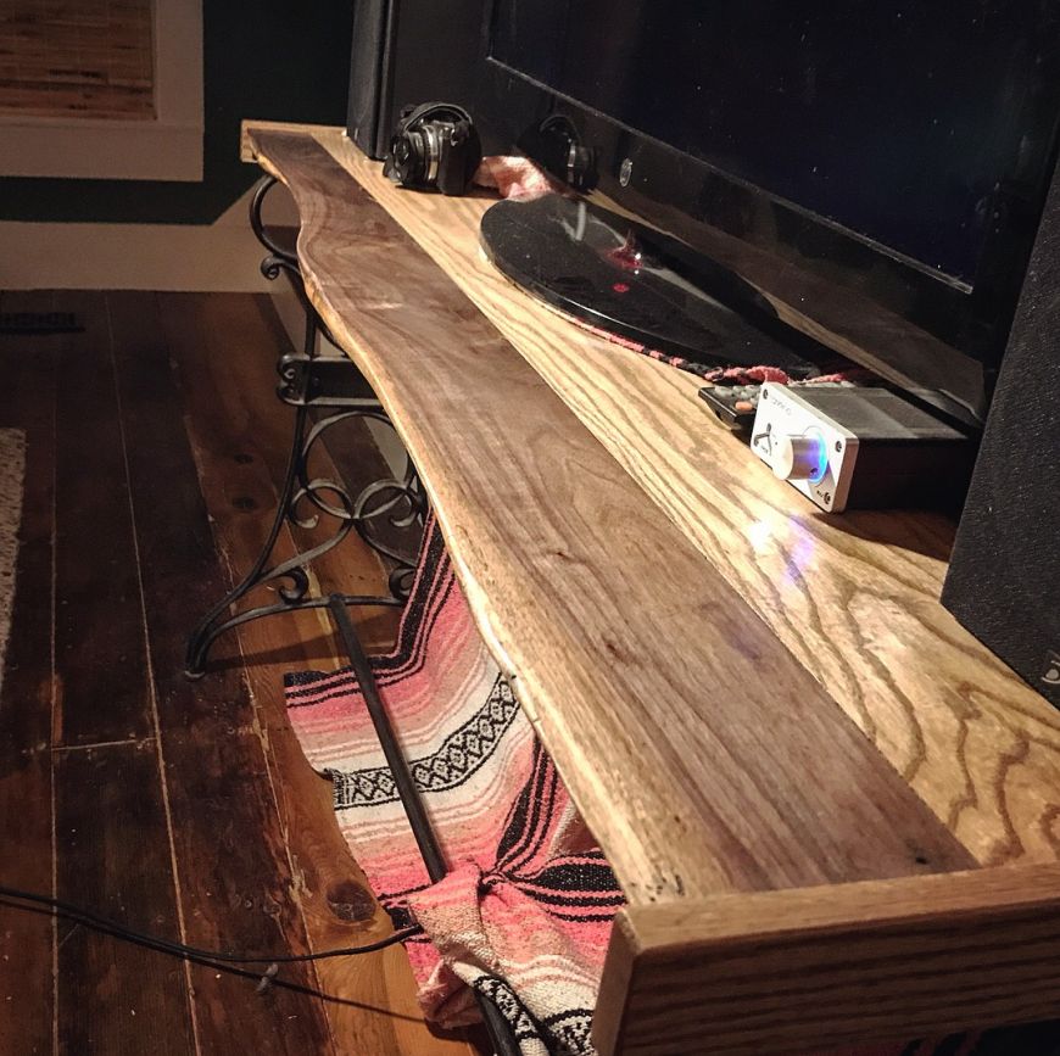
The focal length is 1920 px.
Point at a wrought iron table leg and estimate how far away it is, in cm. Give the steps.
Pixel: (305, 487)
Edge pixels: (272, 180), (301, 608)
Apparent span = √((301 - 272)² + (608 - 180)²) = 429 px
Real span ≈ 60.0 cm
Distance from the camera = focal length × real span / apparent span = 1920 × 60.0 / 429 = 268.5 cm
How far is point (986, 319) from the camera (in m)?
1.513
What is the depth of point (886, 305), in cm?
160.5
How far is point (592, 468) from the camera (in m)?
1.625
